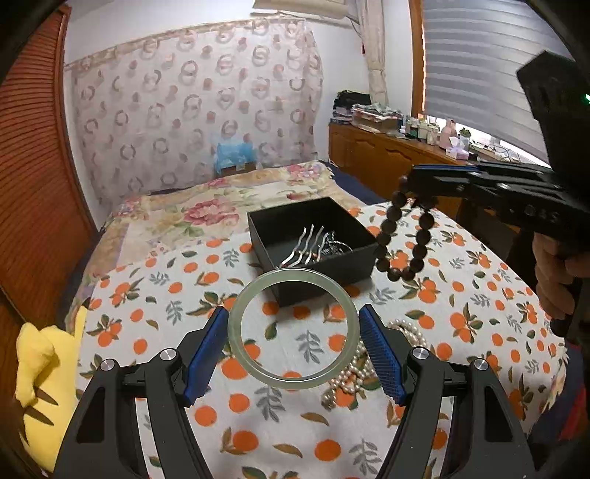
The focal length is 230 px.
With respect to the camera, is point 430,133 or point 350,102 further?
point 350,102

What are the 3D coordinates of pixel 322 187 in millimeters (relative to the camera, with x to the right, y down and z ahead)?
(153, -351, 1229)

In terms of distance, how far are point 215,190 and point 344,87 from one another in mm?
1757

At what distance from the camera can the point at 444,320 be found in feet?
0.731

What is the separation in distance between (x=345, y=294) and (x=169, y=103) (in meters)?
2.066

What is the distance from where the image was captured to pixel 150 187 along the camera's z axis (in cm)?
170.6

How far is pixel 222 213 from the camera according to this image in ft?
3.325

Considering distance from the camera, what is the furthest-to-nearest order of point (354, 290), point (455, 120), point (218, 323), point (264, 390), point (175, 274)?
point (455, 120), point (175, 274), point (354, 290), point (264, 390), point (218, 323)

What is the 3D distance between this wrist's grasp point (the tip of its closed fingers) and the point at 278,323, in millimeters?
114

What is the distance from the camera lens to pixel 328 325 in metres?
0.232

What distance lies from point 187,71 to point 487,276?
2190 millimetres

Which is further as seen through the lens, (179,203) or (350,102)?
(350,102)

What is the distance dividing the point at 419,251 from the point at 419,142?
169.5 centimetres

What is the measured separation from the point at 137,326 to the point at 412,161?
1.658 metres

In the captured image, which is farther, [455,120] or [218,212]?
[455,120]

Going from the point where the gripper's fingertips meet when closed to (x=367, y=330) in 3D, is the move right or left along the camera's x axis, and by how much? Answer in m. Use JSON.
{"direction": "right", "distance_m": 0.035}

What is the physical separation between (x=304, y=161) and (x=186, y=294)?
82.36 inches

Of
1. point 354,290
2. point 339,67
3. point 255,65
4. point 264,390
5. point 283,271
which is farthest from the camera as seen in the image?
point 339,67

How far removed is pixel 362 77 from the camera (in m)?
1.790

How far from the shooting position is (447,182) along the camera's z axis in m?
0.111

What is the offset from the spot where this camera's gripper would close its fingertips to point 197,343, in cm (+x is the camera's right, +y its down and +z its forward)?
(-4.0, 0.3, -4.9)

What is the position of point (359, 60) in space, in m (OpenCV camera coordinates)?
(0.676, -1.992, 1.675)

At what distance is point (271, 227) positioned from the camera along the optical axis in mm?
325

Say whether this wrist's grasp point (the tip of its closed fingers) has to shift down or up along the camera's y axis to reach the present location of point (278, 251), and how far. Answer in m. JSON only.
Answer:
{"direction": "up", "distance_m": 0.034}

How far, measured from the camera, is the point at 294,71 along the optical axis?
159.4 cm

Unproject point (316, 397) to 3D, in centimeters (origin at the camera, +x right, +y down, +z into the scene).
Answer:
(1.9, 13.0, 17.0)

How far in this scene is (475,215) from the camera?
3.932ft
